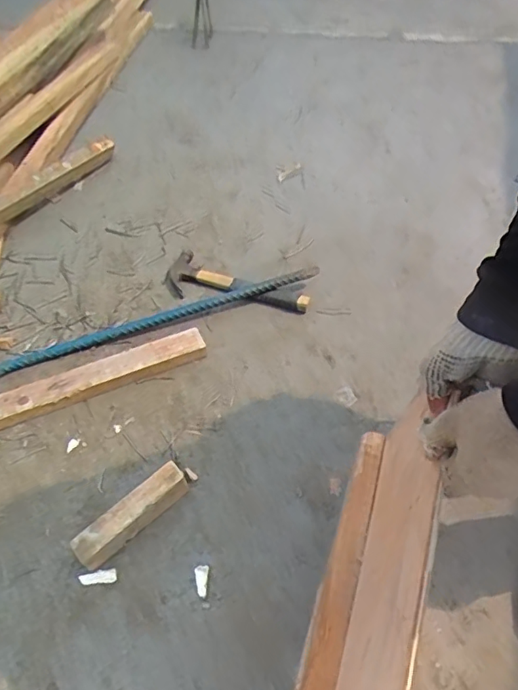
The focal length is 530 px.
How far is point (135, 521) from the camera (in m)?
0.885
